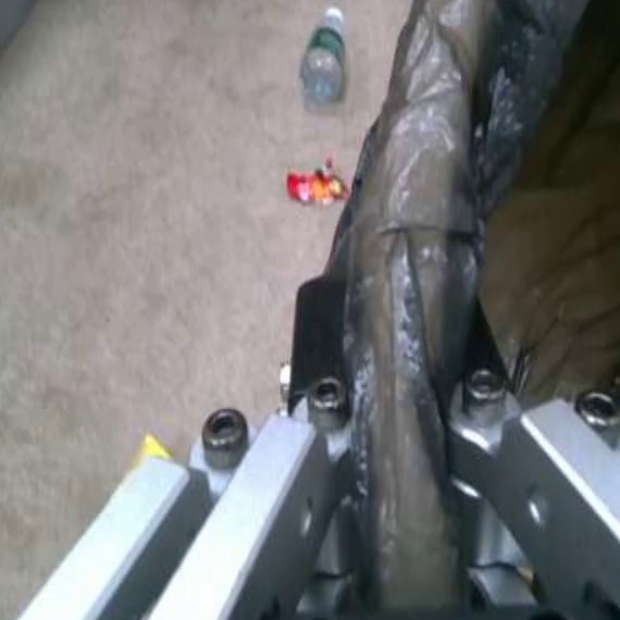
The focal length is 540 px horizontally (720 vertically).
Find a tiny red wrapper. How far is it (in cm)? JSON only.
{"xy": [318, 183], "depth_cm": 72.7}
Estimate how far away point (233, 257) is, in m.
0.656
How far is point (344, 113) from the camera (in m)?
0.834
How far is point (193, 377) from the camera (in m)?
0.559
